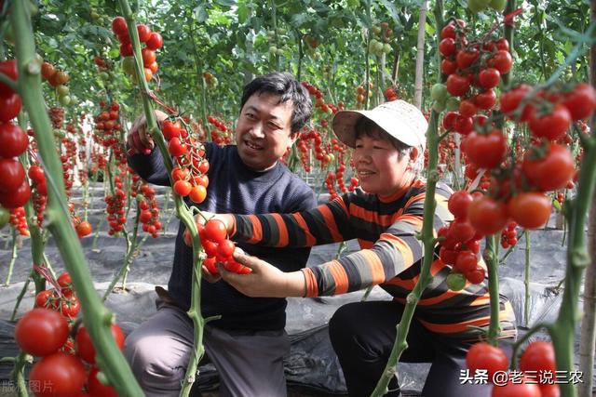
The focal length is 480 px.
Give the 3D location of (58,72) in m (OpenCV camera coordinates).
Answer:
(-0.54, -0.28, 1.08)

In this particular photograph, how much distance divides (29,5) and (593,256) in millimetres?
874

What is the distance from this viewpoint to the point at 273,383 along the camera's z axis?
1614 millimetres

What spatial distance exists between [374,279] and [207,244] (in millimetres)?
442

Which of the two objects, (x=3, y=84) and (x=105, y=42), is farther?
(x=105, y=42)

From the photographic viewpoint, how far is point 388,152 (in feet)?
4.43

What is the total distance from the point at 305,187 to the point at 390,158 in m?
0.50

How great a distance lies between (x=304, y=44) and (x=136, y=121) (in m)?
1.83

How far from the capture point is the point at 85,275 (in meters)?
0.44

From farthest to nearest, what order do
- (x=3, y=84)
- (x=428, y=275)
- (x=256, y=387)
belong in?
(x=256, y=387), (x=428, y=275), (x=3, y=84)

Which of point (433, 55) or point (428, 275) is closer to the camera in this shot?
point (428, 275)

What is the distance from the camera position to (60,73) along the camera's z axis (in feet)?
3.52

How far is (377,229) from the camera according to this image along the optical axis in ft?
5.01

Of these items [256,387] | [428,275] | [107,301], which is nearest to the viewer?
[428,275]

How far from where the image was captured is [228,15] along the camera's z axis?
145 inches

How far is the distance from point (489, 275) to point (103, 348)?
0.52 m

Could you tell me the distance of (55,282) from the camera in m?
0.61

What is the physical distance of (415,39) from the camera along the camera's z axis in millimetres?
2518

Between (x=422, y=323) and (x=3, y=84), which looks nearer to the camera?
(x=3, y=84)

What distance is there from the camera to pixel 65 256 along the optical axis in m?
0.44

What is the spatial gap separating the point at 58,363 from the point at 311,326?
226 cm

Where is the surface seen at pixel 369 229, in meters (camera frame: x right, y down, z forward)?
(0.23, 0.10, 1.56)

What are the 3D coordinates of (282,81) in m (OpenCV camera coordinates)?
(-0.05, -0.40, 1.63)
